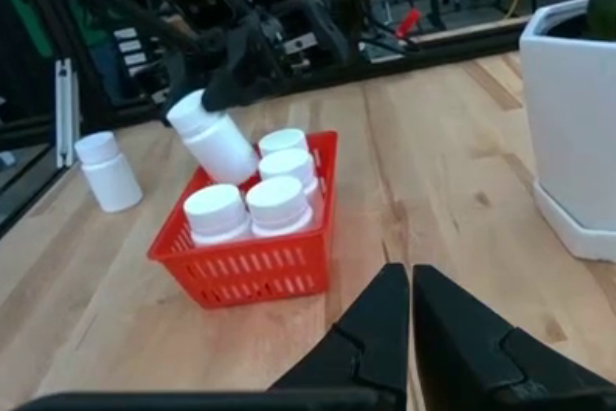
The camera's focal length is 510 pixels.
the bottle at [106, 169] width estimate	0.041 m
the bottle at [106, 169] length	0.076 m
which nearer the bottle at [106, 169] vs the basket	the basket
